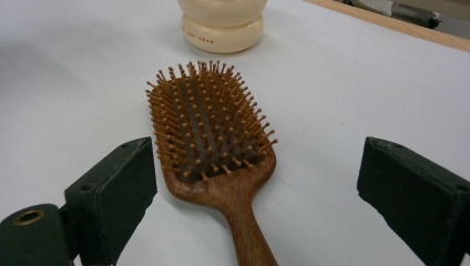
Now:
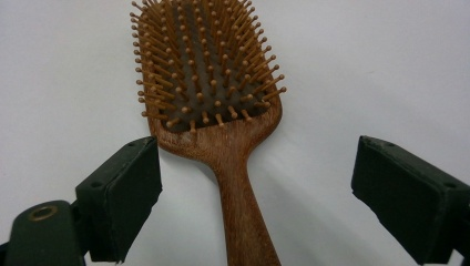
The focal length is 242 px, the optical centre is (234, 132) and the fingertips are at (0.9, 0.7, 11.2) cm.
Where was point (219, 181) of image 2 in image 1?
[230, 221]
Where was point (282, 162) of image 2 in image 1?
[281, 203]
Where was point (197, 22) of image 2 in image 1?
[202, 94]
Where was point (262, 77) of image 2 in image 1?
[256, 132]
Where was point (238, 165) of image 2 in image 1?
[245, 206]
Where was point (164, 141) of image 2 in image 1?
[180, 191]
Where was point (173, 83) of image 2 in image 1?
[185, 142]
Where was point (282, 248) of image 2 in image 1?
out of view
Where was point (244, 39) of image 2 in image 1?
[239, 104]
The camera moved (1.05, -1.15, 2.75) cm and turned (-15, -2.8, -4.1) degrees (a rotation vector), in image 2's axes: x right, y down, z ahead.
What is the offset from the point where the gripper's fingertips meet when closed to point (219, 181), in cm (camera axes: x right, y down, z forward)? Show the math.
Match in image 1: (230, 221)
Lens distortion: small
With the camera's turn undone = (230, 221) rotated by (15, 2.8, 4.1) degrees = (238, 154)
Disparity in y = 154 − 181 = -27 px
Pixels from centre = 154 − 132 = 22 px
Depth = (focal length × move down − pixels from centre × move ahead) / disparity = (242 × (-1.15) − 22 × 2.75) / (-27) = (-278.3 − 60.5) / (-27) = -338.8 / (-27) = 12.5 cm
Right of the camera = (x − centre x) × depth / focal length = (219 − 234) × 12.5 / 242 = -0.8 cm
Down from the camera = (y − centre y) × depth / focal length = (181 − 132) × 12.5 / 242 = 2.5 cm
Offset = (right, down, depth) − fingertips = (-0.8, 2.5, 12.5) − (0.9, 0.7, 11.2) = (-1.7, 1.8, 1.3) cm
Would the fingertips close on that exact spot? no
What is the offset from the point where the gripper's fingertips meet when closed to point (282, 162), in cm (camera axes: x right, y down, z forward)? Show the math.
Match in image 1: (281, 203)
Lens distortion: small
With the camera's turn undone = (281, 203) rotated by (15, 2.8, 4.1) degrees = (288, 142)
Disparity in y = 142 − 162 = -20 px
Pixels from centre = 142 − 132 = 10 px
Depth = (focal length × move down − pixels from centre × move ahead) / disparity = (242 × (-1.15) − 10 × 2.75) / (-20) = (-278.3 − 27.5) / (-20) = -305.8 / (-20) = 15.3 cm
Right of the camera = (x − centre x) × depth / focal length = (282 − 234) × 15.3 / 242 = 3.0 cm
Down from the camera = (y − centre y) × depth / focal length = (162 − 132) × 15.3 / 242 = 1.9 cm
Offset = (right, down, depth) − fingertips = (3.0, 1.9, 15.3) − (0.9, 0.7, 11.2) = (2.1, 1.2, 4.1) cm
Would the fingertips close on that exact spot? no
